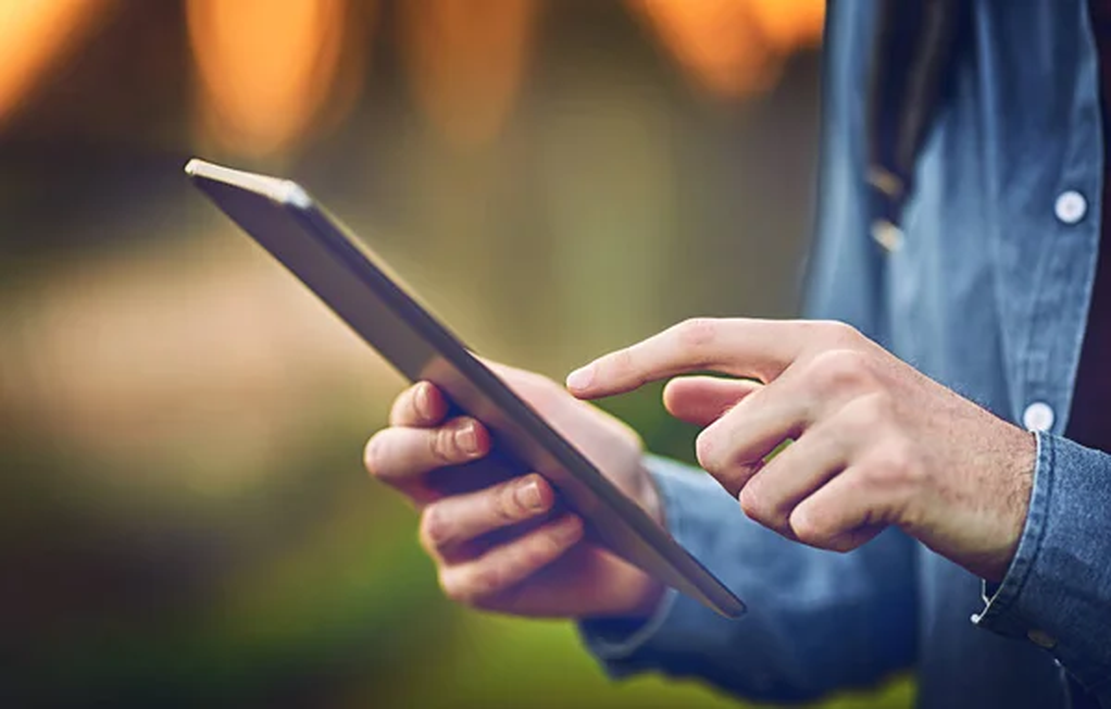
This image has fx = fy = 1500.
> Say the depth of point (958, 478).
approx. 0.429 metres
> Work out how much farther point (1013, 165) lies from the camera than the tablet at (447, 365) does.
approx. 0.125 metres
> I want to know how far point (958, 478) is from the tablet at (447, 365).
approx. 0.156 metres
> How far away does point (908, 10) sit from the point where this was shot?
approx. 0.622 metres
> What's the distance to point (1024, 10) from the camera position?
approx. 0.592 metres
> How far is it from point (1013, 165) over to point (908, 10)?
approx. 0.085 metres
